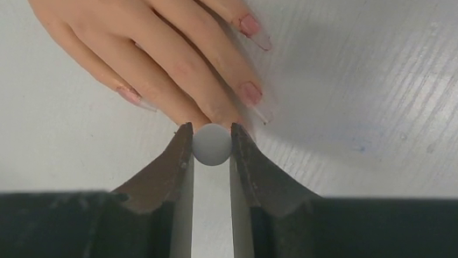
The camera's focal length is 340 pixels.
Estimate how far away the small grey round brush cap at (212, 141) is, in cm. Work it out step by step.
Physical size ≈ 1.6 cm
Endpoints: (212, 124), (212, 165)
Size in the image = 165 − 124 = 41 px
Distance from the camera = focal length × physical size / size in the image = 340 × 1.6 / 41 = 13.3 cm
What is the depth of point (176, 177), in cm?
8.8
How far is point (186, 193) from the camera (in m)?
0.078
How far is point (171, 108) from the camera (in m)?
0.174
